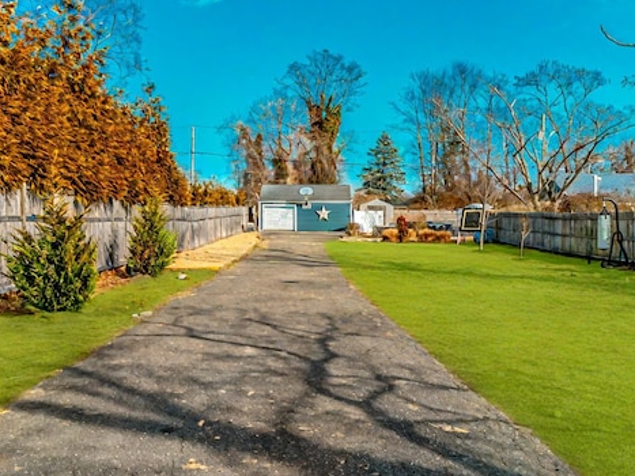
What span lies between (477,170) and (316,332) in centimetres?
4640

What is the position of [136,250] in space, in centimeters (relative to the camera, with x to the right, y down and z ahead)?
(-390, 27, 1183)

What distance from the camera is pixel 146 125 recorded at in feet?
59.2

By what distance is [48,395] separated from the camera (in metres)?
3.93

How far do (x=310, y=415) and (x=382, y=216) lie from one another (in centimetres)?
4303

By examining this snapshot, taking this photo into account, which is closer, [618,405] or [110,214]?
[618,405]

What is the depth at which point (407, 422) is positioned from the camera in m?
3.50

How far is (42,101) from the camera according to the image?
9861 millimetres

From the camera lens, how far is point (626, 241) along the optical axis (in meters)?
16.0

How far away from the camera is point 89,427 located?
3.32 metres

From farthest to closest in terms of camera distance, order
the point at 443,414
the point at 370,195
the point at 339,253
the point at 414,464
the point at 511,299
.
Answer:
the point at 370,195, the point at 339,253, the point at 511,299, the point at 443,414, the point at 414,464

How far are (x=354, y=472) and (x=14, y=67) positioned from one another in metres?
9.65

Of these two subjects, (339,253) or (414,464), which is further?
(339,253)

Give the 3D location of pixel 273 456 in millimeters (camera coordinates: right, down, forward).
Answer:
(-230, 1148, 2930)

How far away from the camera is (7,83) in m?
9.34

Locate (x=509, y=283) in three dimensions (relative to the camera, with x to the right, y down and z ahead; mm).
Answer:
(4003, 945, 11570)

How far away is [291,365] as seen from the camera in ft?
15.9

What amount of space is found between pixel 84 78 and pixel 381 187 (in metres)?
54.0

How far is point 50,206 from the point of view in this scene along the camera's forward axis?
293 inches

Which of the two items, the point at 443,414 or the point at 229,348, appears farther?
the point at 229,348

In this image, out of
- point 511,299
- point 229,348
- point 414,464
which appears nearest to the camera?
point 414,464

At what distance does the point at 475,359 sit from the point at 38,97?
879 centimetres

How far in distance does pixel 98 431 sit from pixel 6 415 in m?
0.75
